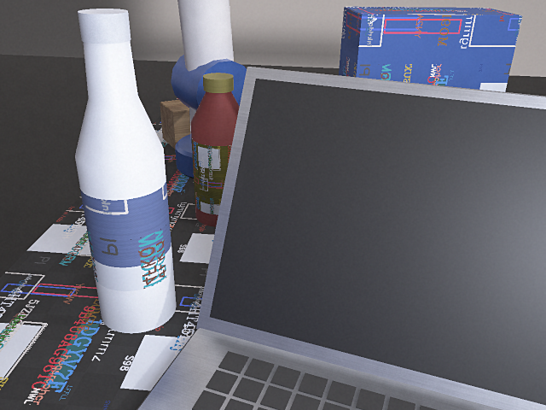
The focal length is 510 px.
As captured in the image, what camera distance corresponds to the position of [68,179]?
8.090 ft

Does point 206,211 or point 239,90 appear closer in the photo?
point 206,211

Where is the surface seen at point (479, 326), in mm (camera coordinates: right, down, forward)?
(133, 78, 330)

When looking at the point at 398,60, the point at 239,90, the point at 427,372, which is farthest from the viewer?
the point at 239,90

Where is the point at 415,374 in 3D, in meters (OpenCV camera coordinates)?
(0.094, 0.112, 0.339)

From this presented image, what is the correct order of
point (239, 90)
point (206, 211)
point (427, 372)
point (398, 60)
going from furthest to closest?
1. point (239, 90)
2. point (206, 211)
3. point (398, 60)
4. point (427, 372)

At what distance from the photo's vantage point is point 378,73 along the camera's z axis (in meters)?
0.462

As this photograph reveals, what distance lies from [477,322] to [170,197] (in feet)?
1.264

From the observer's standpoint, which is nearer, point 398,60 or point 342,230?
point 342,230

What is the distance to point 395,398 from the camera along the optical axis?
12.91 inches

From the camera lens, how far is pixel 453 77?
47.3 cm

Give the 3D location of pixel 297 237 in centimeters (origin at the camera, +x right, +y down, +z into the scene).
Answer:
(1.8, 2.4, 36.9)

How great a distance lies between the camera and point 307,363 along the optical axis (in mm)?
355

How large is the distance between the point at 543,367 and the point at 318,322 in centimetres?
14.4

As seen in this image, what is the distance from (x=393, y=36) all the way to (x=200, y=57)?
244mm

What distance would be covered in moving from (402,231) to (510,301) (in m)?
0.080

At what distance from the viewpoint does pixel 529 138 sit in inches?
13.03

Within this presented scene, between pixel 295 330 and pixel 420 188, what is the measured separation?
0.132m

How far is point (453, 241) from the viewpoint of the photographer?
33.9 centimetres

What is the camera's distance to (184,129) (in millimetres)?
738

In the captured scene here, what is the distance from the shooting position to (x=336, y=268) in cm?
36.0

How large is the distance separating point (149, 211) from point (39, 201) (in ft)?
6.959
